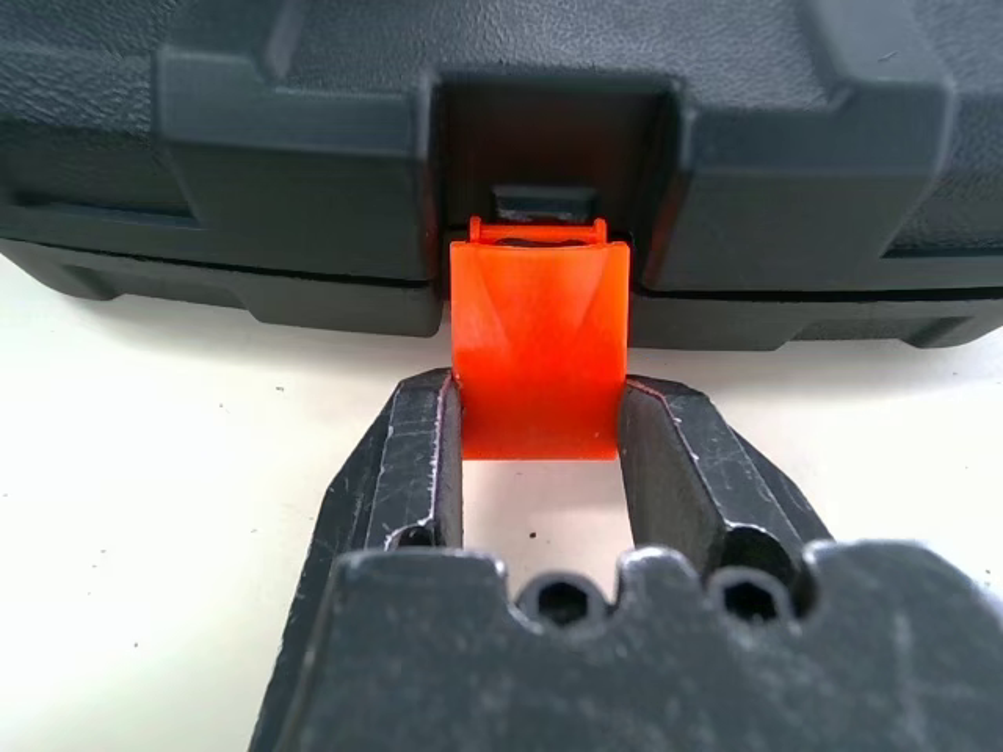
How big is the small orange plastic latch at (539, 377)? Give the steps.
Real size ≈ 3.5 cm
Edge pixels: (539, 246), (539, 459)
Size in the image = 459 - 246 = 213 px
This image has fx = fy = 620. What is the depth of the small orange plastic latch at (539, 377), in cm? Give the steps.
Distance = focal length × real size / size in the image = 620 × 3.5 / 213 = 10.2 cm
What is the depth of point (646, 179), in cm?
9.7
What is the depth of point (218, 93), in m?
0.087
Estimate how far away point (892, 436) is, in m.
0.132
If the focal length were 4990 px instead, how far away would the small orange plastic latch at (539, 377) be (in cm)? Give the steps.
Distance = focal length × real size / size in the image = 4990 × 3.5 / 213 = 82.0 cm
